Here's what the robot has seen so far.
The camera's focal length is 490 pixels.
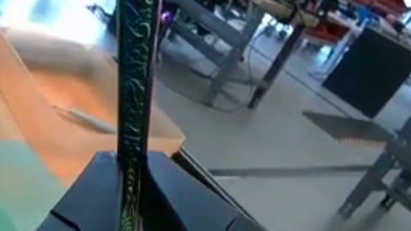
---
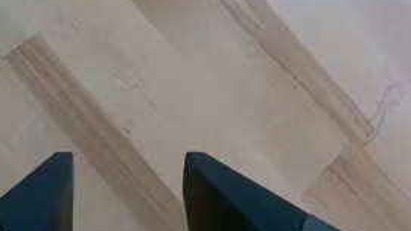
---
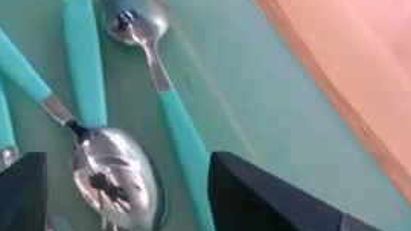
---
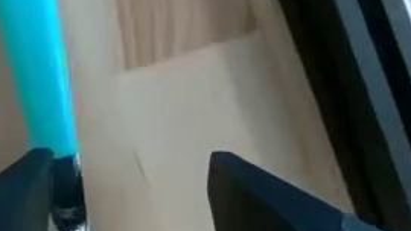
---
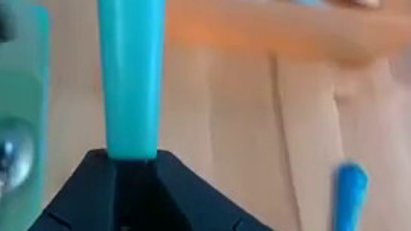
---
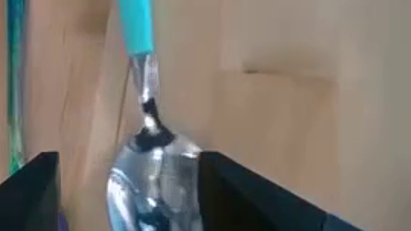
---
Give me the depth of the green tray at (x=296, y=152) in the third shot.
~0.9 feet.
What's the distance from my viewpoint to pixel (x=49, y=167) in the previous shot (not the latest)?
~1.0 feet.
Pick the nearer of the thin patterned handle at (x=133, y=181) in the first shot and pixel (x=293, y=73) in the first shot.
The thin patterned handle at (x=133, y=181) in the first shot.
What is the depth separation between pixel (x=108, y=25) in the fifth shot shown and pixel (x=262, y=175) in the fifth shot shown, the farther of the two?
~0.8 feet.
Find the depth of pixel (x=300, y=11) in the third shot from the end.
~0.4 feet.
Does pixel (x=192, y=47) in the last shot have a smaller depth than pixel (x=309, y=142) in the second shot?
Yes.
